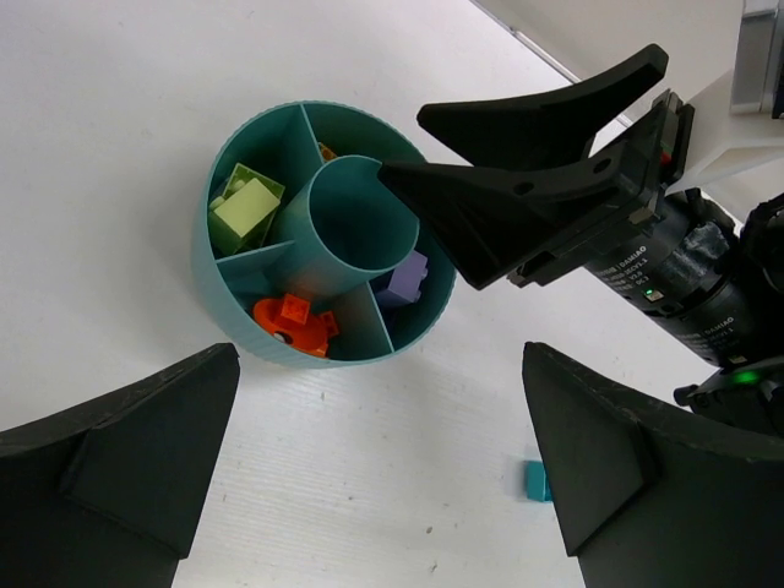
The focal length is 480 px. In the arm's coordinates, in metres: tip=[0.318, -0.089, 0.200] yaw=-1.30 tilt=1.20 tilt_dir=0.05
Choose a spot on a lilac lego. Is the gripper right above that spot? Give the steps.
Lilac lego: at (401, 293)
Where the gripper would land: (243, 390)
Gap right in the image: about 0.071 m
Gap up in the image: about 0.055 m
Image right, in the arm's axes = (cos(yaw), sin(yaw)) = (cos(-1.30), sin(-1.30)) = (0.267, -0.964)
Image up, in the arm's axes = (-sin(yaw), cos(yaw)) = (0.964, 0.267)
Move = gap right * image right + gap up * image up = 0.071 * (0.267, -0.964) + 0.055 * (0.964, 0.267) = (0.072, -0.054) m
Target = tip + move = (0.318, -0.089) + (0.072, -0.054) = (0.390, -0.143) m
Distance to move = sqrt(0.072^2 + (-0.054)^2) = 0.090 m
Lined up (within 0.02 m)? 0.090 >= 0.02, so no
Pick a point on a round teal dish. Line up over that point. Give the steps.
Round teal dish: at (276, 143)
Where the gripper would land: (243, 390)
Gap right in the image: about -0.004 m
Gap up in the image: about 0.143 m
Image right, in the arm's axes = (cos(yaw), sin(yaw)) = (cos(-1.30), sin(-1.30)) = (0.267, -0.964)
Image up, in the arm's axes = (-sin(yaw), cos(yaw)) = (0.964, 0.267)
Move = gap right * image right + gap up * image up = -0.004 * (0.267, -0.964) + 0.143 * (0.964, 0.267) = (0.137, 0.042) m
Target = tip + move = (0.318, -0.089) + (0.137, 0.042) = (0.455, -0.047) m
Distance to move = sqrt(0.137^2 + 0.042^2) = 0.143 m
Lined up before the move (within 0.02 m)? 0.143 >= 0.02, so no
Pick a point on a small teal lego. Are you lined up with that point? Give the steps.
Small teal lego: at (537, 486)
Where the gripper would land: (243, 390)
Gap right in the image: about 0.242 m
Gap up in the image: about -0.072 m
Image right, in the arm's axes = (cos(yaw), sin(yaw)) = (cos(-1.30), sin(-1.30)) = (0.267, -0.964)
Image up, in the arm's axes = (-sin(yaw), cos(yaw)) = (0.964, 0.267)
Move = gap right * image right + gap up * image up = 0.242 * (0.267, -0.964) + (-0.072) * (0.964, 0.267) = (-0.005, -0.253) m
Target = tip + move = (0.318, -0.089) + (-0.005, -0.253) = (0.313, -0.342) m
Distance to move = sqrt((-0.005)^2 + (-0.253)^2) = 0.253 m
Lined up (within 0.02 m)? 0.253 >= 0.02, so no
